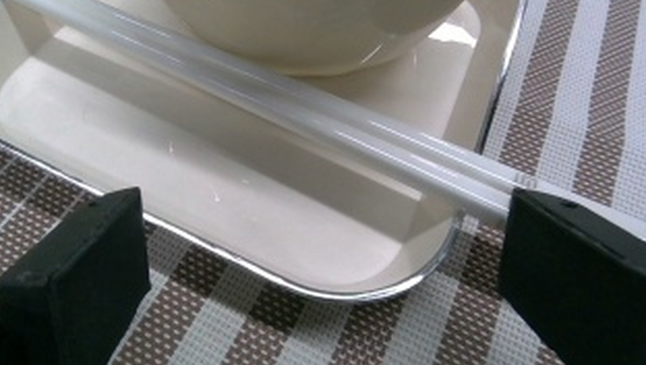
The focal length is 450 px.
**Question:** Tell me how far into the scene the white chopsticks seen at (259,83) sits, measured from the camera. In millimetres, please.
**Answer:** 117 millimetres

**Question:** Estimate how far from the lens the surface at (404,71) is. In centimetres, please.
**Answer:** 16 centimetres

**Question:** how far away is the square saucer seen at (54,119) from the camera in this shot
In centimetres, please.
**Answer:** 13 centimetres

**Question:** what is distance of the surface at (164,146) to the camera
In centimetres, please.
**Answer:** 13 centimetres

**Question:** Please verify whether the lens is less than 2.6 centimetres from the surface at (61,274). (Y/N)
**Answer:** N

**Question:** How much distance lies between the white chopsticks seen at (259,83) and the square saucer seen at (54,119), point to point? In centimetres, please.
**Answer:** 7 centimetres

